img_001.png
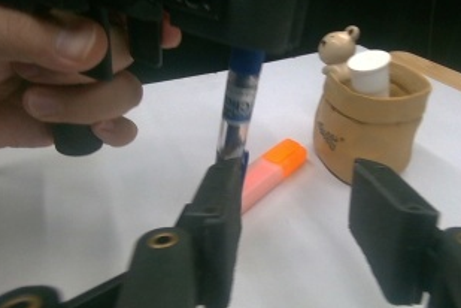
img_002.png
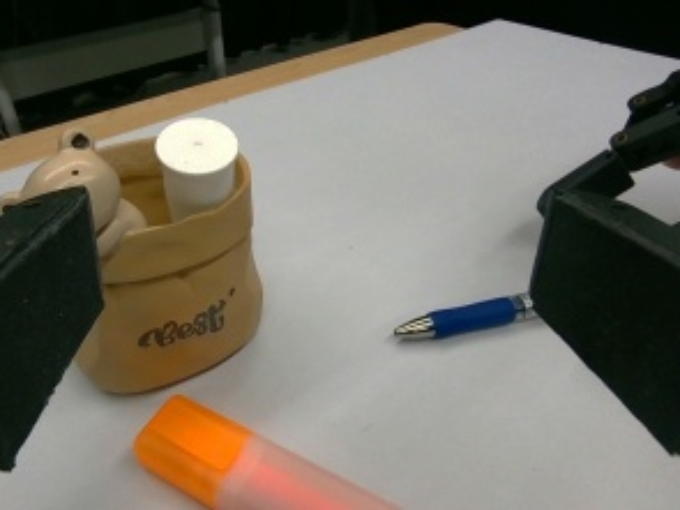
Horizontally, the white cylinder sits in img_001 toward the right.
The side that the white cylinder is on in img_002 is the left.
